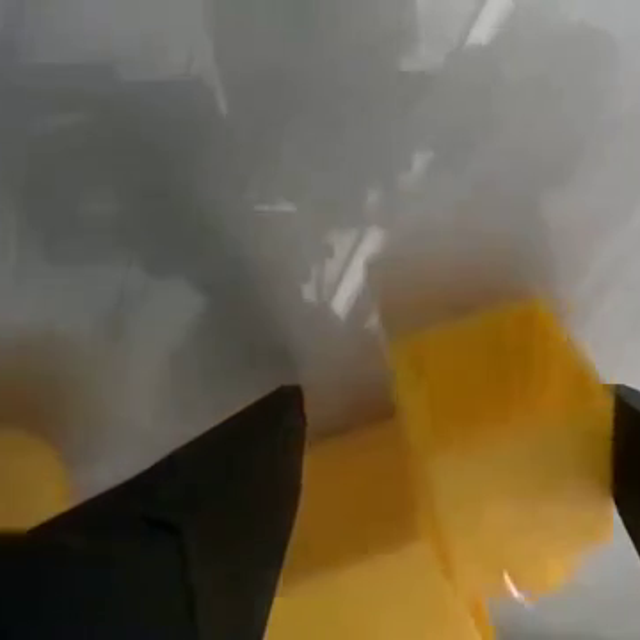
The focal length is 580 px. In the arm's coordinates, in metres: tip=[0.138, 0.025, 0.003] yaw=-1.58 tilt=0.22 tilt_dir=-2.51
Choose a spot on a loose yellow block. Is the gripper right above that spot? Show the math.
Loose yellow block: at (495, 427)
Going straight down, the gripper lands at: (450, 419)
Gap right in the image ≈ 0.005 m
Gap up in the image ≈ 0.008 m
Image right, in the arm's axes = (cos(yaw), sin(yaw)) = (cos(-1.58), sin(-1.58)) = (-0.009, -1.000)
Image up, in the arm's axes = (-sin(yaw), cos(yaw)) = (1.000, -0.009)
Move = gap right · image right + gap up · image up = 0.005 · (-0.009, -1.000) + 0.008 · (1.000, -0.009) = (0.008, -0.005) m
New position = tip + move = (0.138, 0.025) + (0.008, -0.005) = (0.146, 0.020) m
Length of the move = √(0.008² + (-0.005)²) = 0.009 m
Lined up (within 0.02 m)? 0.009 < 0.02, so yes
